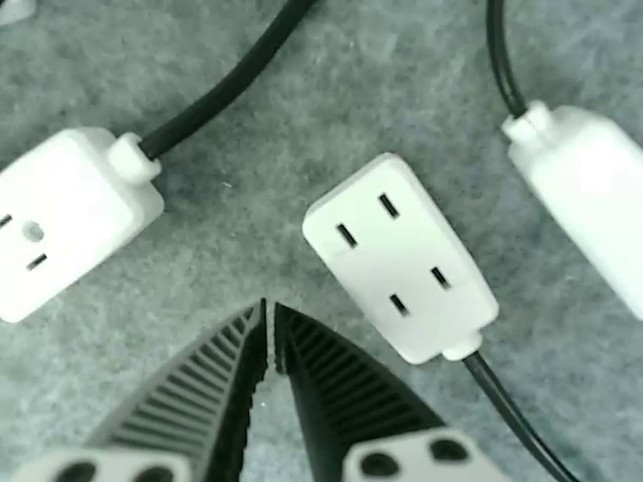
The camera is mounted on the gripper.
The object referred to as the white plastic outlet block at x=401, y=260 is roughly 0.06 m long.
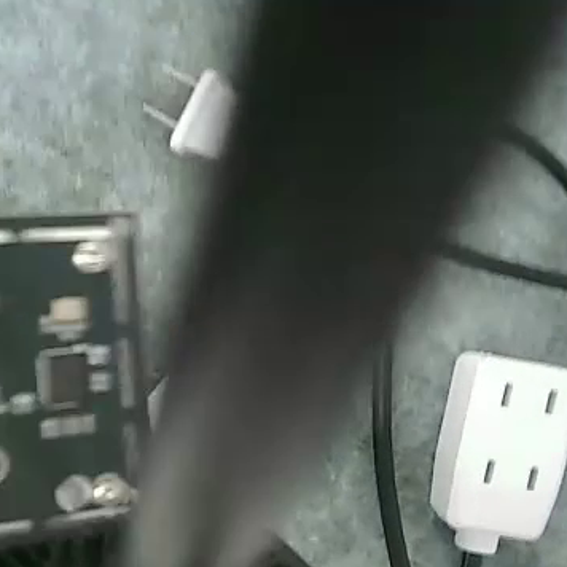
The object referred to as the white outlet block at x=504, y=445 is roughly 0.06 m long.
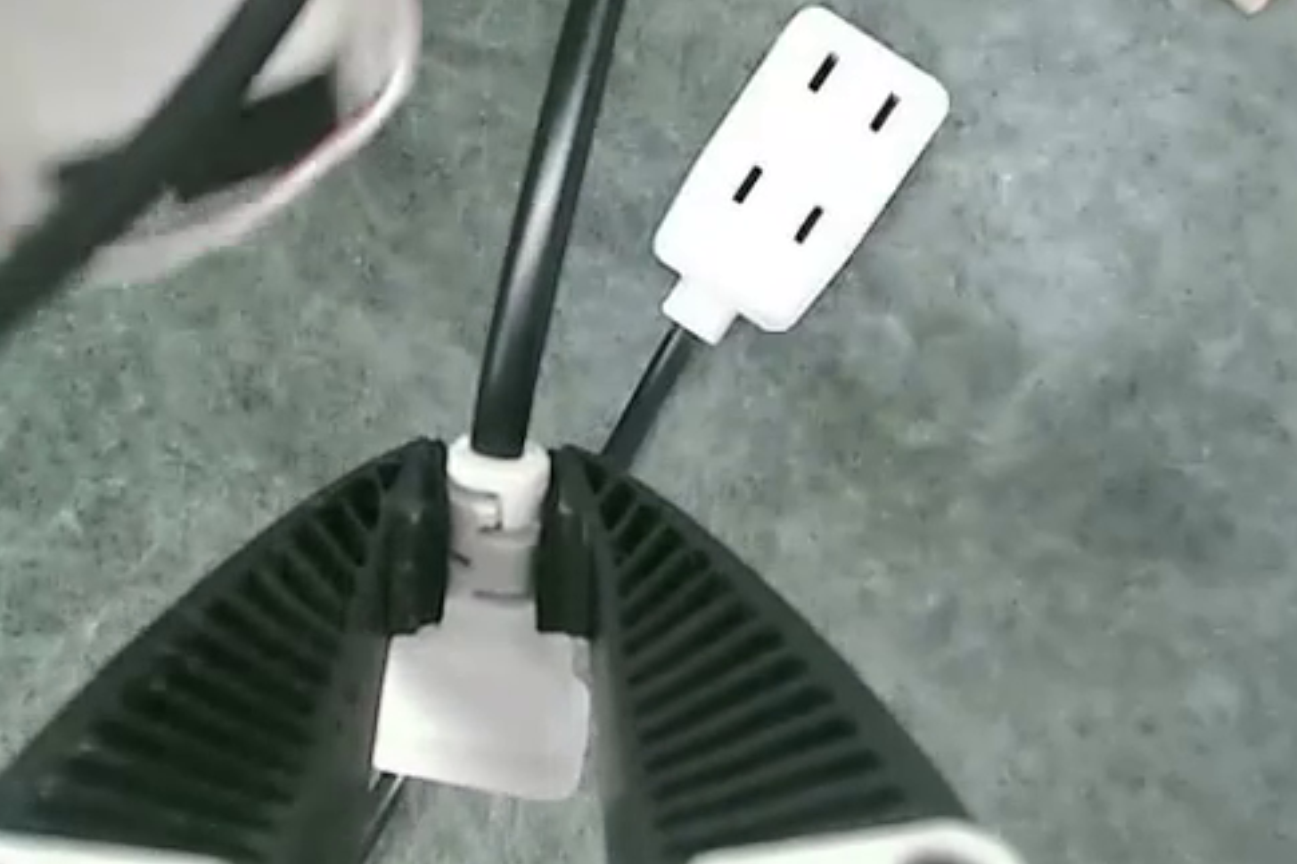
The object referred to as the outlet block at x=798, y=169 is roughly 0.06 m long.
